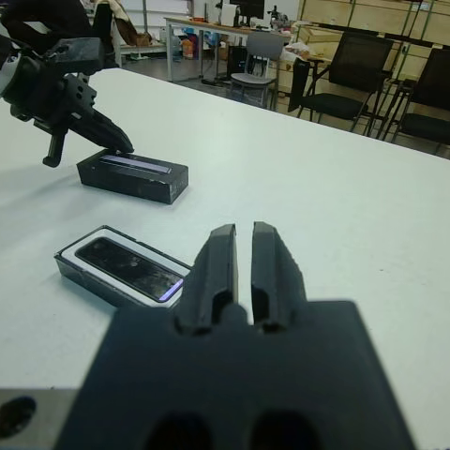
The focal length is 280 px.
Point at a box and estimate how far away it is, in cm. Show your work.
Location: (149, 178)
Endpoints: (78, 163), (185, 187)
Span in pixels = √((185 − 78)² + (187 − 163)²) = 110 px
Physical span ≈ 12.6 cm
Depth = focal length × physical span / span in pixels = 280 × 12.6 / 110 = 32.1 cm
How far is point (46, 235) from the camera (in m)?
0.26
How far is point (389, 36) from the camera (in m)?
2.39
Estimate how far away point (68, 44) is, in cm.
29.1
